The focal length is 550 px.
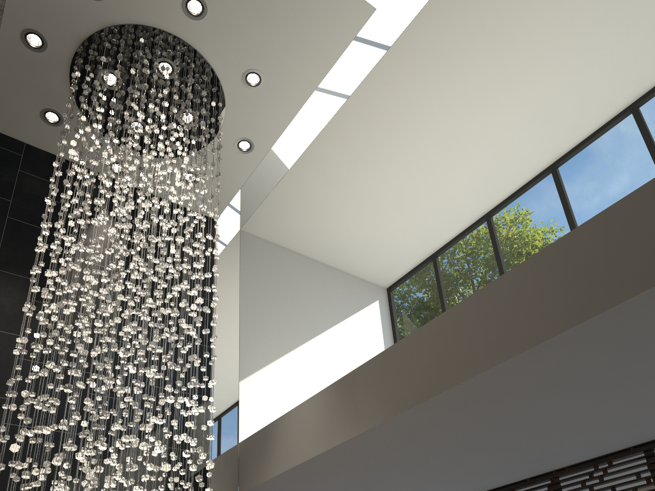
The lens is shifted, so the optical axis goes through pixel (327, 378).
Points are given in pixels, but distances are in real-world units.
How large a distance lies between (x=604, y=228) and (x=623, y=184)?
3100mm

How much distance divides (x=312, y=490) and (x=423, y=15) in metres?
4.09

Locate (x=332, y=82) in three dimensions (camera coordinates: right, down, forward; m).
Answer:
(0.04, -2.60, 4.85)

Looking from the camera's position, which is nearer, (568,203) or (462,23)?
(462,23)

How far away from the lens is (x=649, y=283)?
2.41 metres

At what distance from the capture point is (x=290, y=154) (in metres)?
5.52

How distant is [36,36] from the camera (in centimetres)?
441

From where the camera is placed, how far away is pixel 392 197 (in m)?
6.16

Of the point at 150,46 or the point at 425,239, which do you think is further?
the point at 425,239

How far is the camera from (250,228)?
6453mm

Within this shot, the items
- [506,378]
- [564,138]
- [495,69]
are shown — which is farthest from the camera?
[564,138]

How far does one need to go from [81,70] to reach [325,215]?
2768 mm

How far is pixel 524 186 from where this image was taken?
6.10m

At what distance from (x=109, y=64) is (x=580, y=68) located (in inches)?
160

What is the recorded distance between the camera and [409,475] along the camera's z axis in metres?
4.87

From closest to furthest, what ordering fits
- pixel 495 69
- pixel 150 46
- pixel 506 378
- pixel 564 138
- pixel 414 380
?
pixel 506 378, pixel 414 380, pixel 150 46, pixel 495 69, pixel 564 138

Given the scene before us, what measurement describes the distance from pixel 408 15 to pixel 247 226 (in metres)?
2.82

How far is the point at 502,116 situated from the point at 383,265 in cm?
242

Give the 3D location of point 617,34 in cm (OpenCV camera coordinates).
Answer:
(243, -288, 463)

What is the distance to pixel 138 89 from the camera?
184 inches

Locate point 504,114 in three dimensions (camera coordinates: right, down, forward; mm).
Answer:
(1688, -2514, 5265)

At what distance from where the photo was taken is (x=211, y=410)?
368 centimetres
